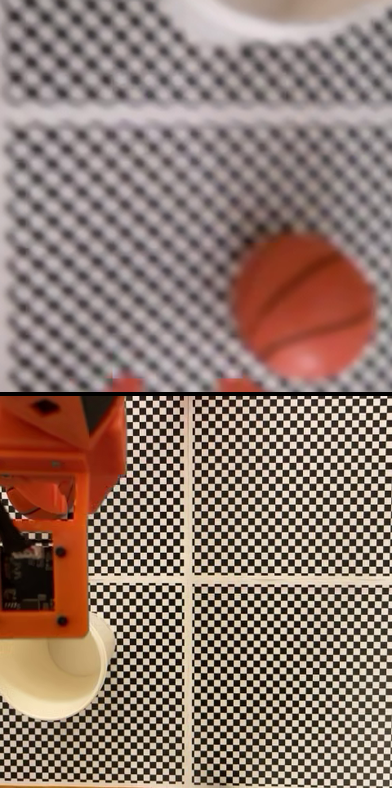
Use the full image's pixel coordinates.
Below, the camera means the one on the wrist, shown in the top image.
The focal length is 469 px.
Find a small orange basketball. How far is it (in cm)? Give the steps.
Location: (304, 304)
Edge pixels: (258, 359), (344, 256)
Size in pixels = sqrt((344 - 258)^2 + (359 - 256)^2) = 134 px
Actual size ≈ 5.5 cm
Distance = focal length * actual size / size in pixels = 469 * 5.5 / 134 = 19.2 cm
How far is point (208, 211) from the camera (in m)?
0.23
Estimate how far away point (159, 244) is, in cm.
22.7
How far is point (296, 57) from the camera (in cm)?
23.0
